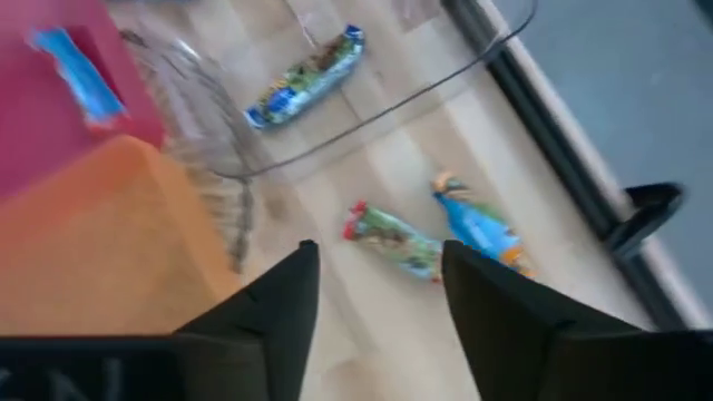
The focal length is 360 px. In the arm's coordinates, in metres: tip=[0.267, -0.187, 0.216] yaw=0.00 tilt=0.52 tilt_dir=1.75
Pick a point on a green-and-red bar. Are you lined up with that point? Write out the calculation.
Green-and-red bar: pixel (392, 241)
Spot straight below the gripper: (391, 256)
Offset right in the picture ≈ 0.001 m
Offset up in the picture ≈ 0.014 m
Picture right, in the arm's axes = (cos(yaw), sin(yaw)) = (cos(0.00), sin(0.00)) = (1.000, 0.000)
Picture up, in the arm's axes = (-sin(yaw), cos(yaw)) = (0.000, 1.000)
Move = offset right × picture right + offset up × picture up = 0.001 × (1.000, 0.000) + 0.014 × (0.000, 1.000) = (0.001, 0.014) m
Target = tip + move = (0.267, -0.187) + (0.001, 0.014) = (0.268, -0.173) m
Length of the move = √(0.001² + 0.014²) = 0.014 m
Lined up (within 0.02 m)? 0.014 < 0.02, so yes
